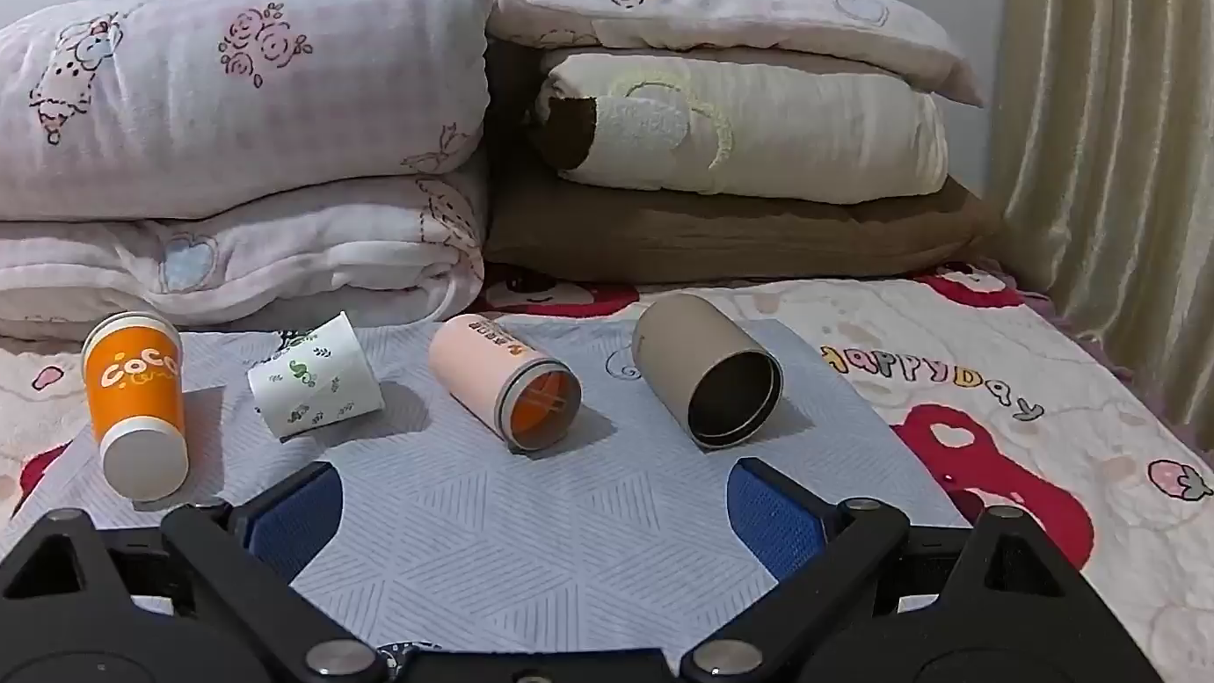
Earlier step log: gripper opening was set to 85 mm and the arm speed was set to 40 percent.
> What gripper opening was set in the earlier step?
The gripper opening was set to 85 mm.
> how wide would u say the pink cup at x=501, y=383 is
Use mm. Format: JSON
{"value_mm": 63}
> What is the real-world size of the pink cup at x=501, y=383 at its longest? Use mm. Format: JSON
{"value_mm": 122}
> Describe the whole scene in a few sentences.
Several cup-like containers lie on their sides in a row on a pale cloth, with a black two-fingered gripper in the foreground. Folded quilts and pillows are stacked behind them on a patterned bed cover. A curtain hangs on the right.
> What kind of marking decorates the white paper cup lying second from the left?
Small green leafy prints
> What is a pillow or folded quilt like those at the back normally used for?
It is normally used for comfort and warmth while resting or sleeping.
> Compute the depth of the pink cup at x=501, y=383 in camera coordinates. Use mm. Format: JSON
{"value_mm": 418}
